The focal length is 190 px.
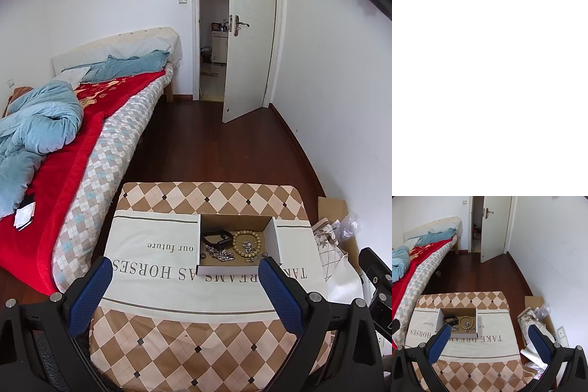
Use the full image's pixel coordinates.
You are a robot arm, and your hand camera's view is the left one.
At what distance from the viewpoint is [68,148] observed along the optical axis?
0.599 metres

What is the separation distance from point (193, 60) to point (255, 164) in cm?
136.2

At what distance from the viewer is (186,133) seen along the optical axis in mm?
1536

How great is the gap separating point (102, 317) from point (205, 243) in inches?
11.98

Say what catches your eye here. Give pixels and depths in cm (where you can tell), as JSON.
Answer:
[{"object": "black band", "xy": [218, 236]}, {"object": "wooden bead bracelet", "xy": [246, 243]}, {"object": "checkered table", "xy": [182, 341], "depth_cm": 29.2}, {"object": "red blanket", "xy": [41, 208], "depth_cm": 41.2}, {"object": "small open cardboard box", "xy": [275, 241], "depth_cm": 37.9}]

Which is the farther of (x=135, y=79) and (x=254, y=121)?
(x=254, y=121)

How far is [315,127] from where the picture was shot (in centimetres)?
113.6

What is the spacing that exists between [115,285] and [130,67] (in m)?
1.767

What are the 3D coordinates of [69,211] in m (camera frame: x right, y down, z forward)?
(-0.367, 0.043, 0.446)

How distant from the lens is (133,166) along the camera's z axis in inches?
49.66

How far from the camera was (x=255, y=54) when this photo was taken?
4.336 ft

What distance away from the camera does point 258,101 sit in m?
1.884

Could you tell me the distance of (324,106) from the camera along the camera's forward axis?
973 mm

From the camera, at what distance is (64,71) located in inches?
55.17

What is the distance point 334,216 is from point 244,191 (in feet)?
2.083

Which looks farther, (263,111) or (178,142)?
(263,111)

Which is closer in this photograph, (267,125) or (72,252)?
(72,252)

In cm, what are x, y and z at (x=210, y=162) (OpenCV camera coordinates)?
(10.5, -23.7, 130.2)
